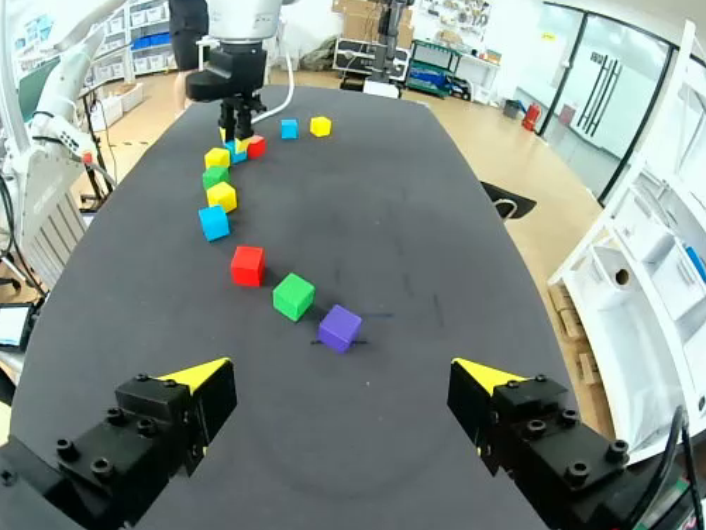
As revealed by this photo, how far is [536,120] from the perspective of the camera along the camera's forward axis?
340.0cm

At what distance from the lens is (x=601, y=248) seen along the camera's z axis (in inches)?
45.38

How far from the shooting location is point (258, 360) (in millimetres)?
260

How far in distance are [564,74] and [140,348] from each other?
4781 mm

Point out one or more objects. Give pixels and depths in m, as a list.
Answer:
- purple cube [338,329]: 0.264 m

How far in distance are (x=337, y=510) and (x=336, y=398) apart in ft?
0.346

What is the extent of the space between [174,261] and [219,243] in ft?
0.206

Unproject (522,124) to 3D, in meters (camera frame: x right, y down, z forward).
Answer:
(2.496, -2.063, 3.529)

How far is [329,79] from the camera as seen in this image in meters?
3.199

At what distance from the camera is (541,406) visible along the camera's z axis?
6.2cm

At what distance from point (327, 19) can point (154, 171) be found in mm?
3812

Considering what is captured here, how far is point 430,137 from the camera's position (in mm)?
640

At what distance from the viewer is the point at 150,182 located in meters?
0.407

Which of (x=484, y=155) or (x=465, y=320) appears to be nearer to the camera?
(x=465, y=320)

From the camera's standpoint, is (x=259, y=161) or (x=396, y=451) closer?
(x=396, y=451)

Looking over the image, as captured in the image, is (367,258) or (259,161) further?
(259,161)

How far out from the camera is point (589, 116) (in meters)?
2.525

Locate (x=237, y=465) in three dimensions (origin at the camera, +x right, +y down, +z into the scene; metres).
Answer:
(-0.096, 0.167, 0.193)
